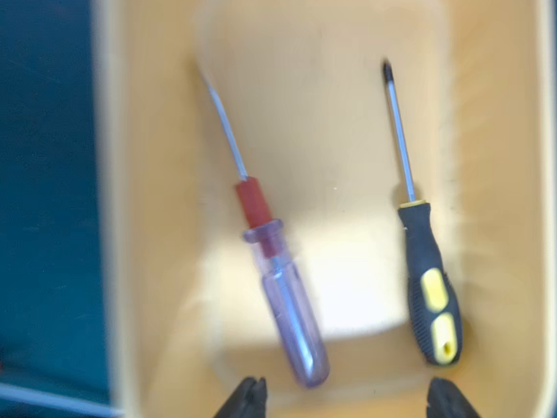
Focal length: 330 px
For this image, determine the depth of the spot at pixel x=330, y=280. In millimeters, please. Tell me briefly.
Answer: The distance between the lens and the spot at pixel x=330, y=280 is 176mm.
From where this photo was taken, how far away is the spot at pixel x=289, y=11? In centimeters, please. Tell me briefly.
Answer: The estimated depth of the spot at pixel x=289, y=11 from the camera is 17.9cm.
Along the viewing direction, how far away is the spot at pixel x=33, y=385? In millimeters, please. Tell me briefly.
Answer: The depth of the spot at pixel x=33, y=385 is 192mm.
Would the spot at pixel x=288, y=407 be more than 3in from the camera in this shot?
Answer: yes
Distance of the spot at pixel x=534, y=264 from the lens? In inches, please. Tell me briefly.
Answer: The camera sees the spot at pixel x=534, y=264 at a depth of 4.8in.
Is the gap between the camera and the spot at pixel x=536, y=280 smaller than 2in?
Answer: no
